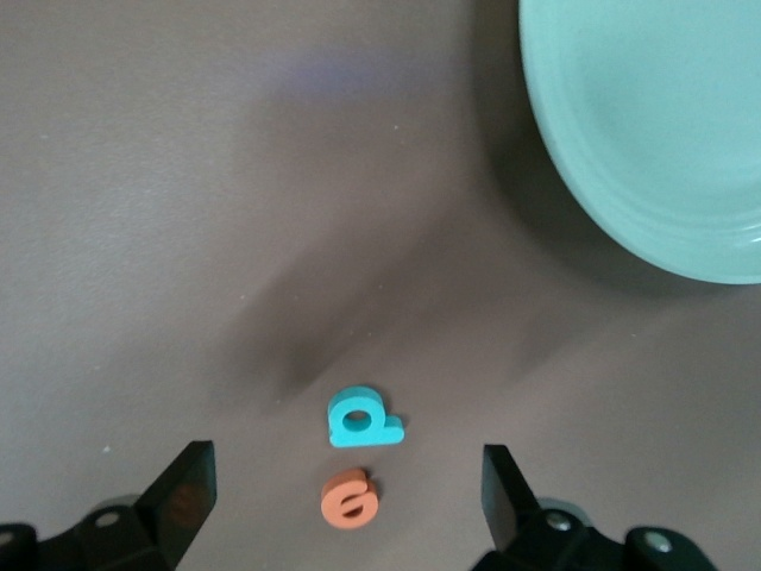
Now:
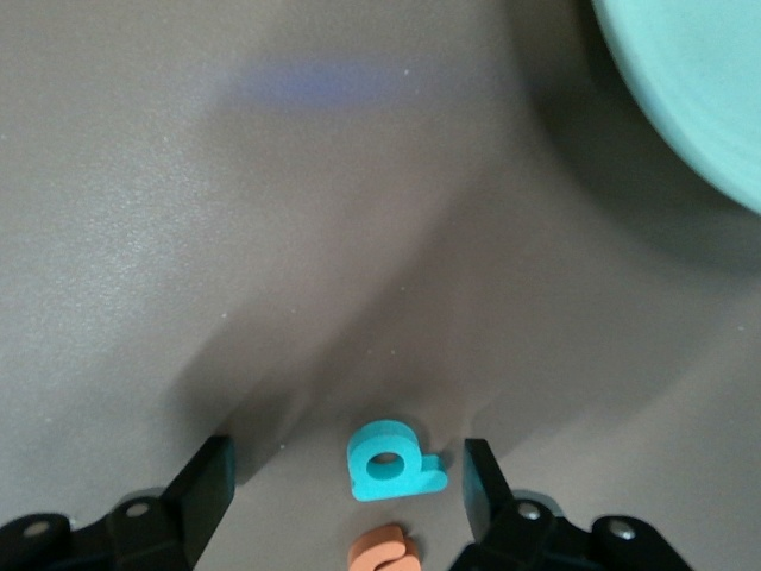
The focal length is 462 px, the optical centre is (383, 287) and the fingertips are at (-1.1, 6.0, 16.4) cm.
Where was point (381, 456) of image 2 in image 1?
[354, 413]
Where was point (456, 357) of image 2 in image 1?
[417, 342]
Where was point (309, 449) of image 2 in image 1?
[298, 404]
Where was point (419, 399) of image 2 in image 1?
[386, 372]
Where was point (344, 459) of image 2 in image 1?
[325, 414]
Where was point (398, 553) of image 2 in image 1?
[361, 490]
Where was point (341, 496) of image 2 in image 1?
[321, 443]
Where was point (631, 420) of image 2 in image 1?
[548, 399]
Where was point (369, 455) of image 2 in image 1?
[345, 411]
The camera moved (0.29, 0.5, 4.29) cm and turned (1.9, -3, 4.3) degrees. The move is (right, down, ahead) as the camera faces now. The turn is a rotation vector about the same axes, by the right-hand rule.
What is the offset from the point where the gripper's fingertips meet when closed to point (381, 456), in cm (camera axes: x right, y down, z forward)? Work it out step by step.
In image 1: (354, 413)
Lens distortion: small
Corrected for the turn = (354, 413) rotated by (-1.9, 3, -4.3) degrees = (388, 430)
Shift in y = 430 - 456 = -26 px
Pixels from centre = 430 - 287 = 143 px
Depth = (focal length × move down - pixels from centre × move ahead) / shift = (462 × 0.5 - 143 × 4.29) / (-26) = (231 - 613.47) / (-26) = -382.47 / (-26) = 14.7 cm
Right of the camera = (x - centre x) × depth / focal length = (381 - 383) × 14.7 / 462 = -0.1 cm
Down from the camera = (y - centre y) × depth / focal length = (456 - 287) × 14.7 / 462 = 5.4 cm
From the fingertips = (right, down, depth) - fingertips = (-0.1, 5.4, 14.7) - (-1.1, 6.0, 16.4) = (1.0, -0.6, -1.7) cm
Would closing now pinch that exact spot? yes
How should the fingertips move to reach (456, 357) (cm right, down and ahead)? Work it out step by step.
In image 1: (417, 342)
Lens distortion: small
Corrected for the turn = (417, 342) rotated by (-1.9, 3, -4.3) degrees = (446, 354)
Shift in x = 446 - 456 = -10 px
Pixels from centre = 446 - 383 = 63 px
Depth = (focal length × move right - pixels from centre × move ahead) / shift = (462 × 0.29 - 63 × 4.29) / (-10) = (133.98 - 270.27) / (-10) = -136.29 / (-10) = 13.6 cm
Right of the camera = (x - centre x) × depth / focal length = (456 - 383) × 13.6 / 462 = 2.1 cm
Down from the camera = (y - centre y) × depth / focal length = (357 - 287) × 13.6 / 462 = 2.1 cm
From the fingertips = (right, down, depth) - fingertips = (2.1, 2.1, 13.6) - (-1.1, 6.0, 16.4) = (3.2, -3.9, -2.8) cm
Would closing now pinch that exact spot? no
